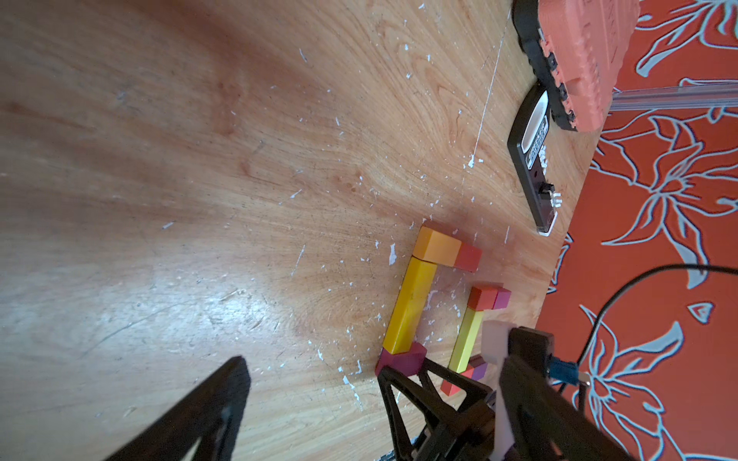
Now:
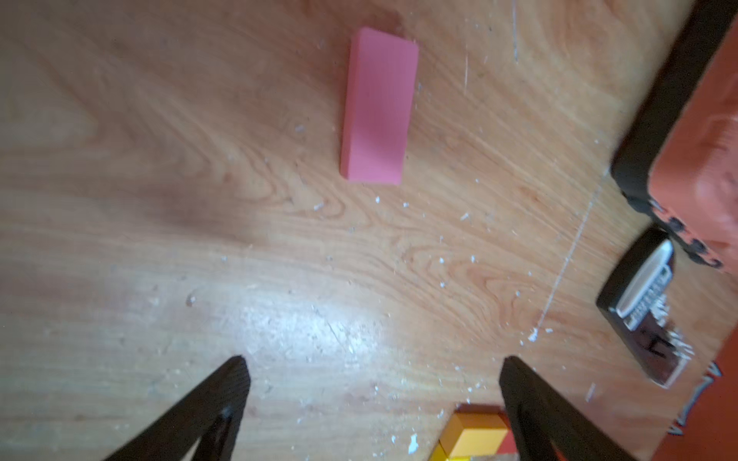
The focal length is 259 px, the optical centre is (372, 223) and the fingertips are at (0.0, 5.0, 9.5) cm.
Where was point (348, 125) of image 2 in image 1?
out of view
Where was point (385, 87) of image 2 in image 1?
out of view
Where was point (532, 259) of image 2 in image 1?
[468, 80]
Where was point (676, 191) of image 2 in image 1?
[554, 10]
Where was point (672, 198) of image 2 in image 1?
[551, 21]
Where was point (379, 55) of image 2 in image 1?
out of view
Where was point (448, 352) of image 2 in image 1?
[414, 156]
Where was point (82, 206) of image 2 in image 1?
out of view
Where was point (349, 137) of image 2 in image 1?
out of view
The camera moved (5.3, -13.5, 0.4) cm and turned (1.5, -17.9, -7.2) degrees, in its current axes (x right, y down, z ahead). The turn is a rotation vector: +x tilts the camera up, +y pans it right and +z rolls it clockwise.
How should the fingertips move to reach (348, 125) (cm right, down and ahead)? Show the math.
In image 1: out of view, so can't triangulate
Depth by eye: about 11.9 cm
Right of the camera: about -1.1 cm
Down from the camera: about -4.2 cm
From the fingertips = (right, down, depth) - fingertips = (-1.1, -4.2, 11.9) - (0.0, 5.0, 9.5) = (-1.1, -9.2, 2.4) cm
Between the fingers? no
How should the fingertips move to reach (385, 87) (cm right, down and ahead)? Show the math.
In image 1: out of view, so can't triangulate
Depth by eye: about 11.7 cm
Right of the camera: about 0.6 cm
Down from the camera: about -5.8 cm
From the fingertips = (right, down, depth) - fingertips = (0.6, -5.8, 11.7) - (0.0, 5.0, 9.5) = (0.6, -10.8, 2.2) cm
Between the fingers? no
